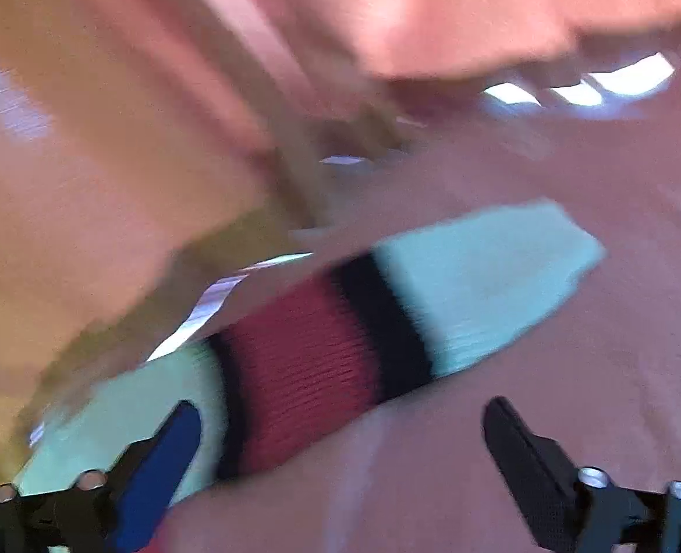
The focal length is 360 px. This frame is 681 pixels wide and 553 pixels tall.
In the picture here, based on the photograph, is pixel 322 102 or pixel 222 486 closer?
pixel 222 486

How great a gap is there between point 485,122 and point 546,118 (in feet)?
0.23

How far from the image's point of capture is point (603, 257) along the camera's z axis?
0.659 ft

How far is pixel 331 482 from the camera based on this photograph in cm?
21.1

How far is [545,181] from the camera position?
0.26 m

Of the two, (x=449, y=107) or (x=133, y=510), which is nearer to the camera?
(x=133, y=510)

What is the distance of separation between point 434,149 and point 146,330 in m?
0.38

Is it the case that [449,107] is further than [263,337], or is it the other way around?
[449,107]

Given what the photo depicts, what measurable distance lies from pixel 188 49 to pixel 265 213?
17.7cm

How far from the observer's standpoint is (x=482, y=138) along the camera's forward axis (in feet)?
1.08

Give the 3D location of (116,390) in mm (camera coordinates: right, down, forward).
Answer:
(-302, 147, 396)

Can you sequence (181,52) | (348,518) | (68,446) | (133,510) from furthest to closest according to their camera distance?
(68,446)
(181,52)
(348,518)
(133,510)

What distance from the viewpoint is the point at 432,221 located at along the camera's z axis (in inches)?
11.76

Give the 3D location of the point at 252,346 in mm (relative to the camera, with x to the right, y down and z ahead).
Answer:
(-77, 60, 305)

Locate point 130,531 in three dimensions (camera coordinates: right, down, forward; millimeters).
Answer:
(-50, 59, 58)

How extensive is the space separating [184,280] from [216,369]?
12.1cm

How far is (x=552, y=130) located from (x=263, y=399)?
364 millimetres

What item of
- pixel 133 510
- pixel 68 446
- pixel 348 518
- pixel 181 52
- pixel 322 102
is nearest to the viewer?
pixel 133 510

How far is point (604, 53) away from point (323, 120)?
13.97 inches

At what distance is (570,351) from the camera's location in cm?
18.3

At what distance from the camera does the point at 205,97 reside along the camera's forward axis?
26.9 centimetres

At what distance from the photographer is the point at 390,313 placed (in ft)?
0.82

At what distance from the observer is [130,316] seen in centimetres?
35.8
